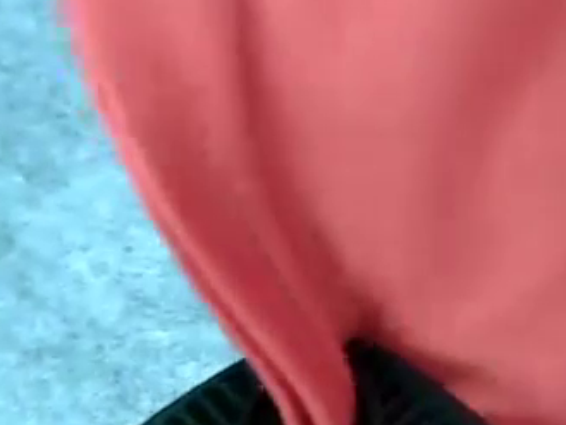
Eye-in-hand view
**Question:** Quick one: depth of pixel (527,408)? In millimeters, please.
**Answer:** 109 mm.

**Question:** Report the point-to-point distance between pixel (544,286) and pixel (527,408). In millimeters, please.
**Answer:** 19 mm.

**Question:** What depth does the camera see pixel (284,369) at? In millimeters, please.
**Answer:** 106 mm.

**Question:** So how far is pixel (503,26) from pixel (410,391)? In millimeters, please.
**Answer:** 50 mm.

